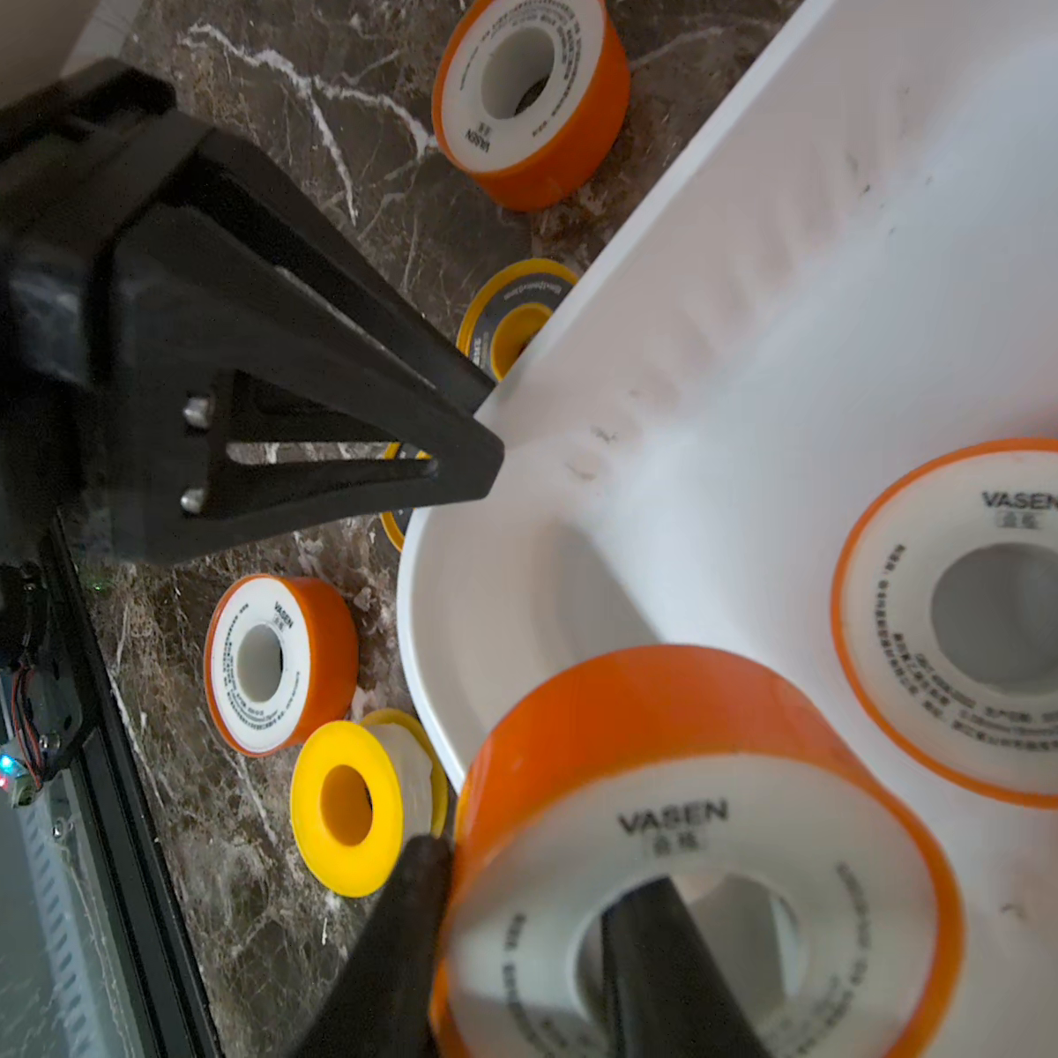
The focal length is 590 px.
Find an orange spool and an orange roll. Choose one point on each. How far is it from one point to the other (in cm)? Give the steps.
Orange spool: at (532, 78), depth: about 22.5 cm
Orange roll: at (279, 633), depth: about 24.8 cm
Offset across the image: about 22.7 cm
Depth offset = 24.8 - 22.5 = 2.3 cm
Total distance = sqrt(offset across the image^2 + depth offset^2) = sqrt(22.7^2 + 2.3^2) = 22.8 cm
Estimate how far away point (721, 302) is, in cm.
17.1
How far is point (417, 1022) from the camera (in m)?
0.064
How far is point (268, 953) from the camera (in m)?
0.270
